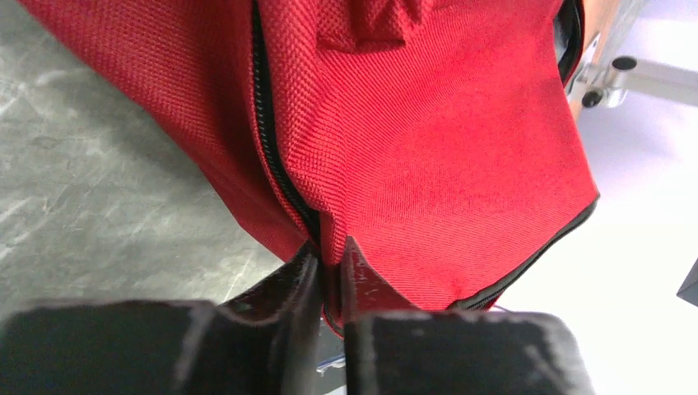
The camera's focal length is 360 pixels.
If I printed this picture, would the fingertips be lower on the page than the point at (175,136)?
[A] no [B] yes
[B] yes
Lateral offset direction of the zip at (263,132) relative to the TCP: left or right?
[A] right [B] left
[B] left
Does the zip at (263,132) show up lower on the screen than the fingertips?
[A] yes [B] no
[B] no
